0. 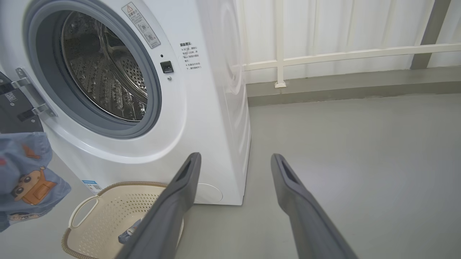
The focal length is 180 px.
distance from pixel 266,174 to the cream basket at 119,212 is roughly 508 mm
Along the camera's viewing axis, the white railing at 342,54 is 969 mm out.
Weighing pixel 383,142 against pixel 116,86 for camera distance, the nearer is pixel 116,86.
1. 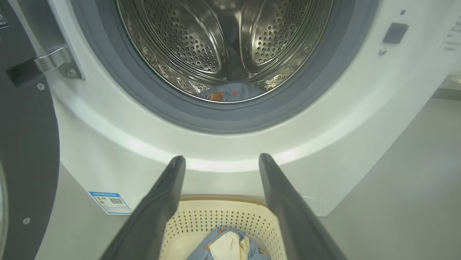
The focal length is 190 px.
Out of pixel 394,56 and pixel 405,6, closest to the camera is pixel 405,6.
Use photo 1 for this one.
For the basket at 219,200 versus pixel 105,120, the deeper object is the basket at 219,200.
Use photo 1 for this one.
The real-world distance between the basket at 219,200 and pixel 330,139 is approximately 242 mm.
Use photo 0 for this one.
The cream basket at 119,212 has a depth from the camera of 570 mm.
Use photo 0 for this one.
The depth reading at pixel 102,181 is 586 mm.
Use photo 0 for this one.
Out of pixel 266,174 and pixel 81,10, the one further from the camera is pixel 266,174.
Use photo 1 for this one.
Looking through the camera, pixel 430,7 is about 182 mm away.
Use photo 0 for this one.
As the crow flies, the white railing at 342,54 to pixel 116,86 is 1100 mm.
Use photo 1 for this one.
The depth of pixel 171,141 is 307 mm.
